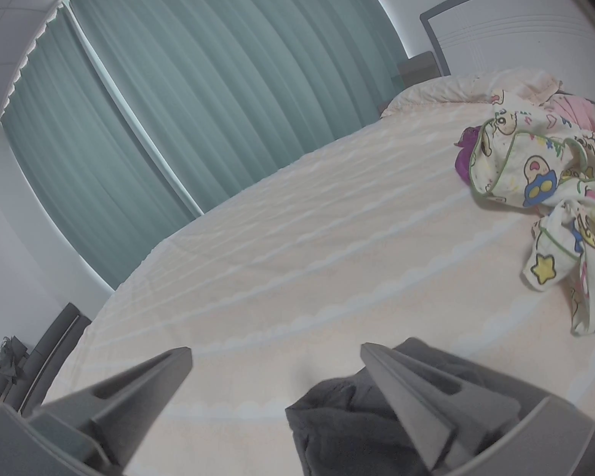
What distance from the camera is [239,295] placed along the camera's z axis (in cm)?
26.6

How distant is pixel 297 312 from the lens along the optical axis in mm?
198

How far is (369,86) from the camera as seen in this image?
3.597 ft

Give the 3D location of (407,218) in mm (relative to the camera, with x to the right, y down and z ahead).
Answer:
(139, -25, 236)

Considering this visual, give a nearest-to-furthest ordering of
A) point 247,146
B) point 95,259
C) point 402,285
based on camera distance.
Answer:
point 402,285
point 247,146
point 95,259

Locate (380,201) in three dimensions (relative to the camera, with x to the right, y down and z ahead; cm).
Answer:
(12.9, -5.7, 29.8)

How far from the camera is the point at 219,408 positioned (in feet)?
0.438

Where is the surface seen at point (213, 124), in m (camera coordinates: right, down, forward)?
(-0.512, -0.726, 1.084)

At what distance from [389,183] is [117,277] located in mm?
2445

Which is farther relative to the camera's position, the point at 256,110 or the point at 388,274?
the point at 256,110

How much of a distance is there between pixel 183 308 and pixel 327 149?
0.778 m

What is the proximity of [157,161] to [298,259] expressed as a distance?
138.3 centimetres

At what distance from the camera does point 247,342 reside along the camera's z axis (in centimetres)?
19.0

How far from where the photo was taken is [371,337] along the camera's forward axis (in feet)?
0.469

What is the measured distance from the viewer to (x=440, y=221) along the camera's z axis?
20.5 cm

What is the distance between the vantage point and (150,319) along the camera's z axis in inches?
12.85

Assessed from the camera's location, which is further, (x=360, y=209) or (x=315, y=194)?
(x=315, y=194)

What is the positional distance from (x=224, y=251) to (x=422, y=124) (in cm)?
65.9

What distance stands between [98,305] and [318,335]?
2.480 meters

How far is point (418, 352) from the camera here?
112 millimetres

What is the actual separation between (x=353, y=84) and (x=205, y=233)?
4.124 ft

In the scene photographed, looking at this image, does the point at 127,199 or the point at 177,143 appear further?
the point at 127,199

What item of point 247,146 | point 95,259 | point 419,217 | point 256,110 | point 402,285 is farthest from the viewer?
point 95,259
